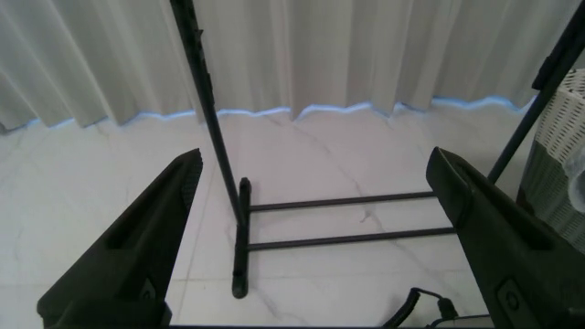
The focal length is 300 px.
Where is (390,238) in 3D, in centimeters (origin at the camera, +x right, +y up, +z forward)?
(29.2, -21.6, 87.2)

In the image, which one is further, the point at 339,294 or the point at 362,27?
the point at 362,27

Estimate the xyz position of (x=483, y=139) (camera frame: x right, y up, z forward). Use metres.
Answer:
(0.780, 0.110, 1.199)

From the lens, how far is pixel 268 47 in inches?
47.15

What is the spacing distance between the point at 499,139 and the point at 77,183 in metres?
1.663

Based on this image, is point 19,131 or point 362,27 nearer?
point 362,27

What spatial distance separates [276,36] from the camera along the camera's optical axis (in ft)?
3.807

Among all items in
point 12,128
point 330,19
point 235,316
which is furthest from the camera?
point 12,128

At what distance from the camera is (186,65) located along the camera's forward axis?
1.154 meters

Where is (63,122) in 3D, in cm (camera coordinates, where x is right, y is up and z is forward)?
(-107.7, 20.9, 136.6)

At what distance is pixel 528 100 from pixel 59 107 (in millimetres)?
2105

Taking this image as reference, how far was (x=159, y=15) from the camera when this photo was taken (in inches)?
42.24

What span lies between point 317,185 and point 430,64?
695 mm

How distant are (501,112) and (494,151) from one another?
0.304 meters

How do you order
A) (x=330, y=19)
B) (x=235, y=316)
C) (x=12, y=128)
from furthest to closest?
1. (x=12, y=128)
2. (x=330, y=19)
3. (x=235, y=316)

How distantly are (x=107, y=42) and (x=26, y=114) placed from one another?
1.829 feet

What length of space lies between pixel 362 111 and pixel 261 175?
23.48 inches

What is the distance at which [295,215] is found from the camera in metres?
0.952

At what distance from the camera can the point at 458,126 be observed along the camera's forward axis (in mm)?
1270

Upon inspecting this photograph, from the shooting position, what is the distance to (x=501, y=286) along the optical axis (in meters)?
0.144

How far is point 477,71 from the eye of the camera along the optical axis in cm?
125.1

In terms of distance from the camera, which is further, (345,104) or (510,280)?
(345,104)

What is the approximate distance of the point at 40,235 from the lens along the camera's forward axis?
3.037 ft
